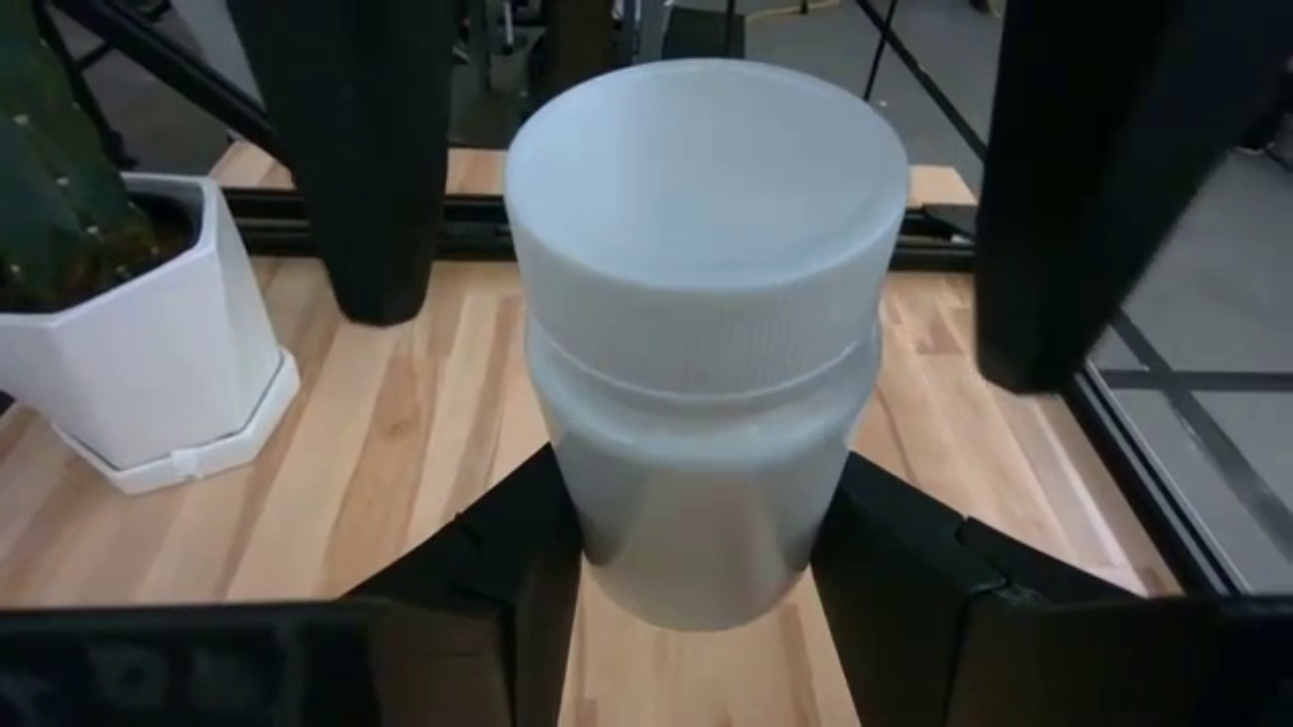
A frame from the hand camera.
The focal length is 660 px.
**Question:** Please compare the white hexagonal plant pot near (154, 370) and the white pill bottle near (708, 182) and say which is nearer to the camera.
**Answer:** white pill bottle

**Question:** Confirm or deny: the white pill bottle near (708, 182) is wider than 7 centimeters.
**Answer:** no

